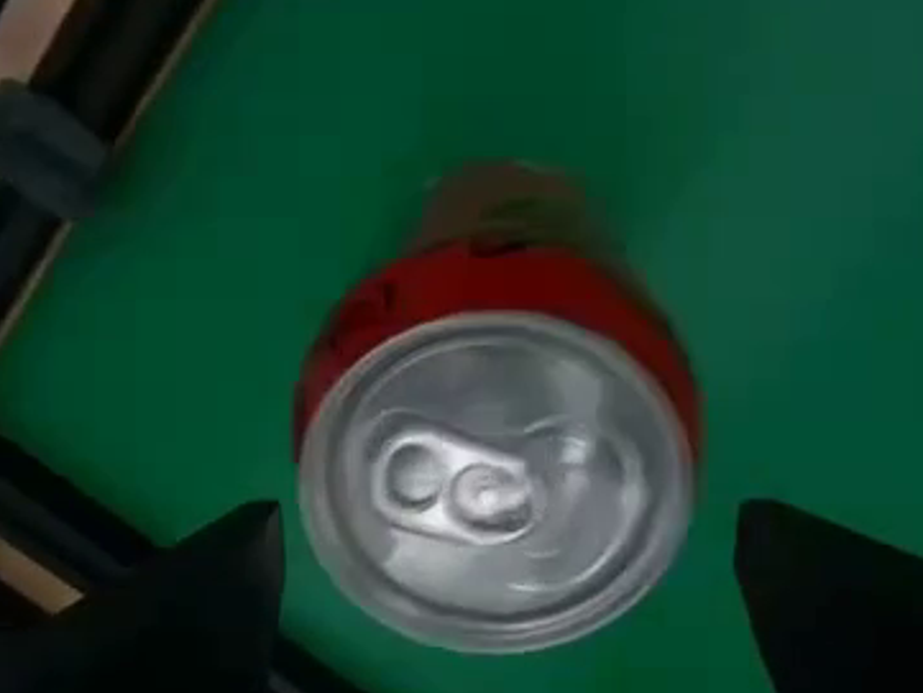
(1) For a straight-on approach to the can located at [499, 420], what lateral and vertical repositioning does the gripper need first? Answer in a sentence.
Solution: 0 mm to the left and 14 mm up should do it.
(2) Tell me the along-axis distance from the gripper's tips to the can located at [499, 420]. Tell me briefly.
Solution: About 10 mm along the axis.
